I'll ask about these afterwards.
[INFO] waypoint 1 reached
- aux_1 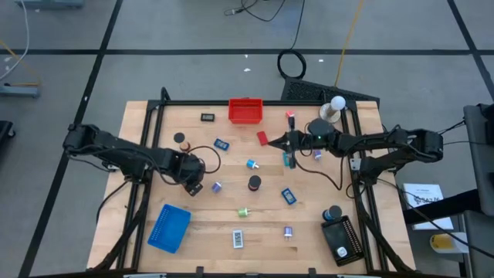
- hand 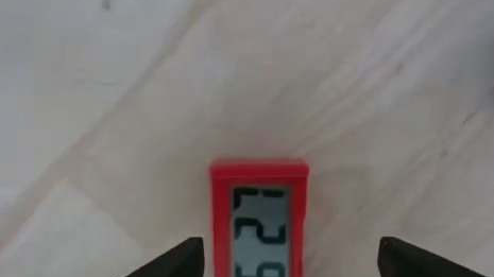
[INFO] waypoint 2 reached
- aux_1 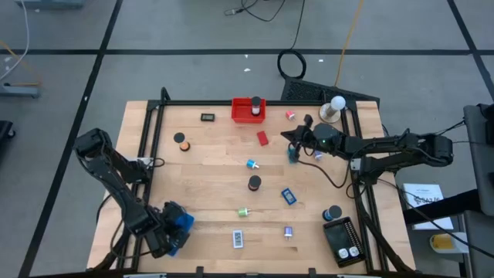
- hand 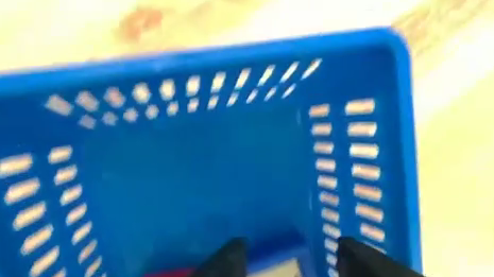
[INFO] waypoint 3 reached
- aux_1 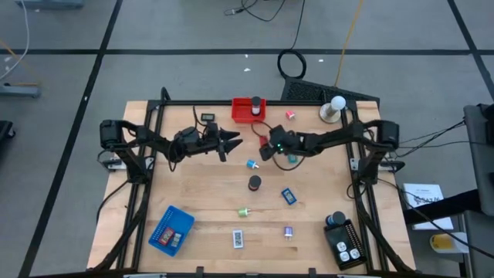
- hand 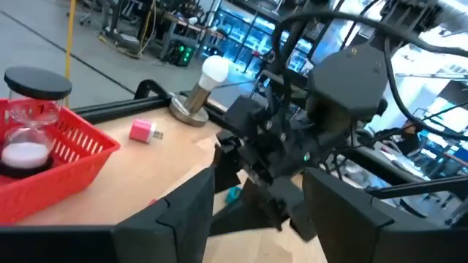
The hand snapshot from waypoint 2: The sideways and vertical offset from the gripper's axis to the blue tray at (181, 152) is 4 cm to the left and 2 cm up.
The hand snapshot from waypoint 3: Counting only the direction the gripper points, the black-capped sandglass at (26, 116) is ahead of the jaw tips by 10 cm.
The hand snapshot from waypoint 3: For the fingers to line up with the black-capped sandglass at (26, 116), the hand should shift 19 cm to the left.
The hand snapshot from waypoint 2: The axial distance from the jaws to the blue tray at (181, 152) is 4 cm.
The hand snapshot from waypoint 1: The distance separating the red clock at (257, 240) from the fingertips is 2 cm.
